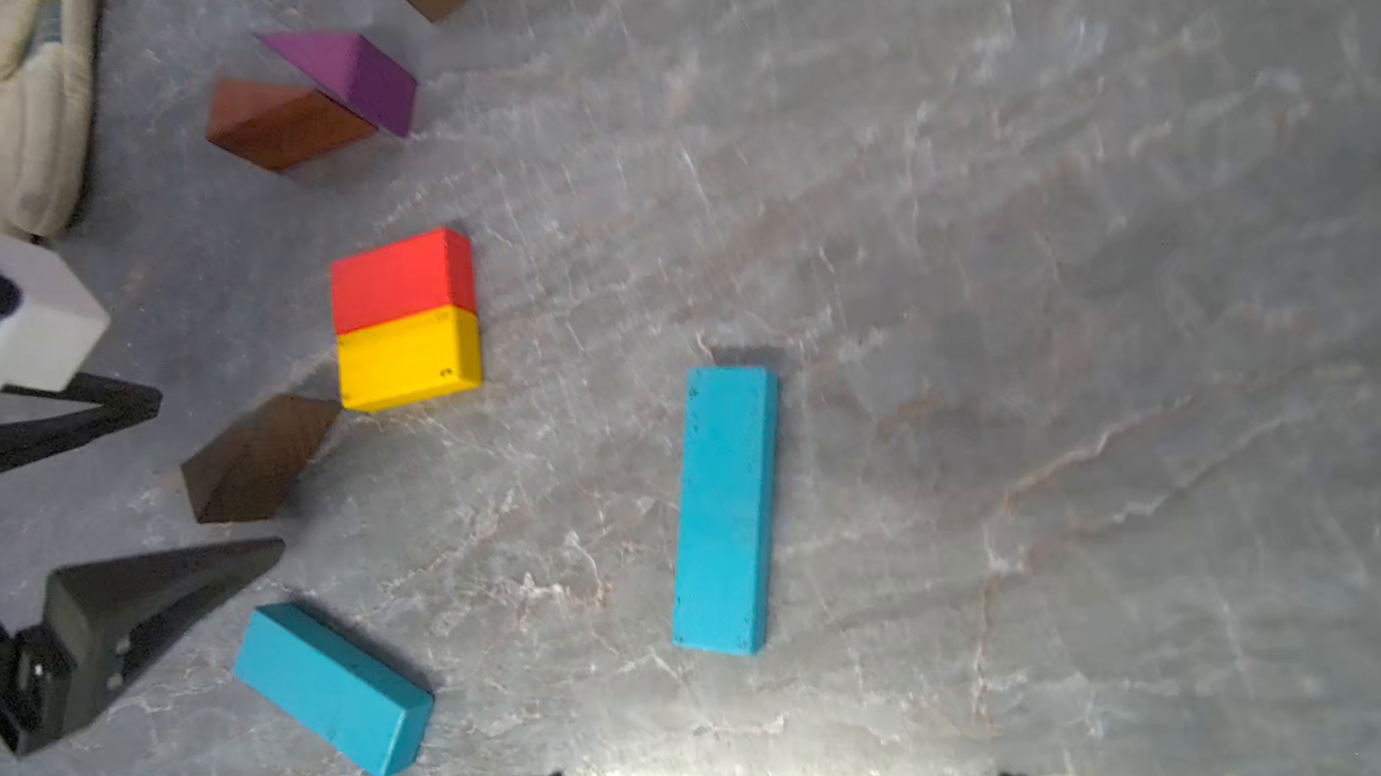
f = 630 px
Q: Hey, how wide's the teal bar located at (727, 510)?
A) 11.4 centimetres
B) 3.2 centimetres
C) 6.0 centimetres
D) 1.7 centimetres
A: B
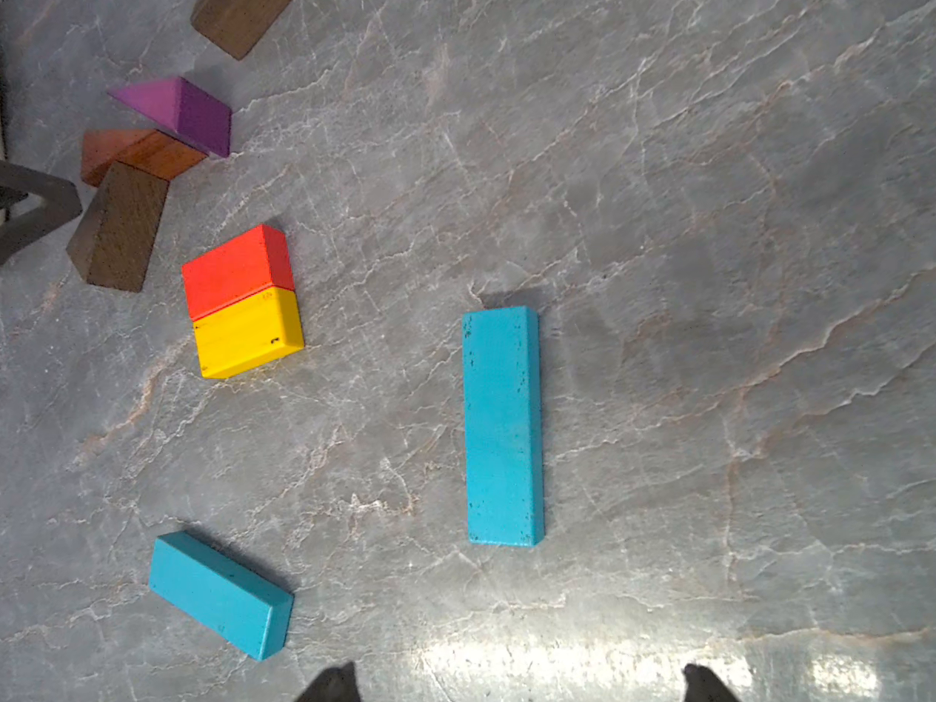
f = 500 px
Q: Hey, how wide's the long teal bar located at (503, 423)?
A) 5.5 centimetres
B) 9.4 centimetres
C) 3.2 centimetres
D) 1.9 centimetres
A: C
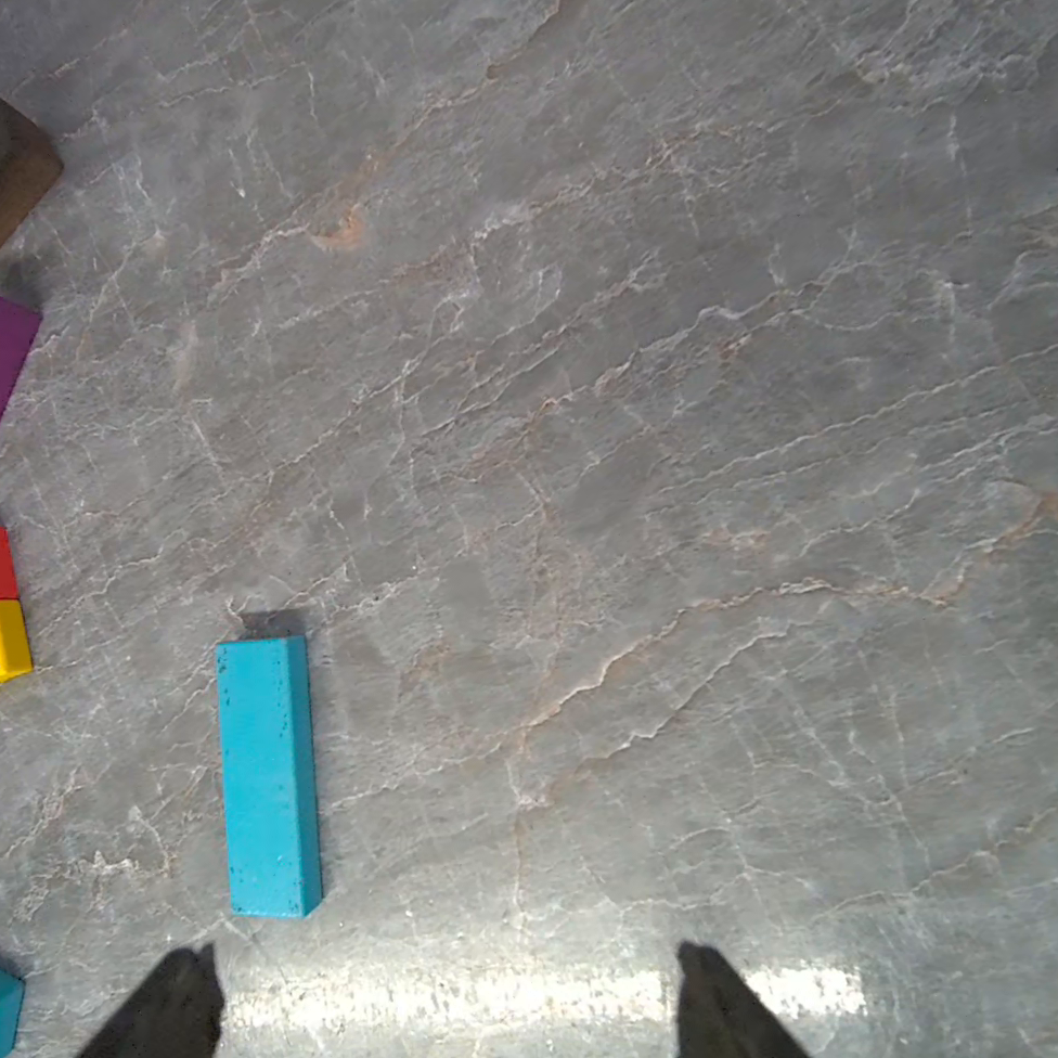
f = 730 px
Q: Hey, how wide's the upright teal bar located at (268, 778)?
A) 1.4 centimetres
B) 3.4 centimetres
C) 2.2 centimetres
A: B
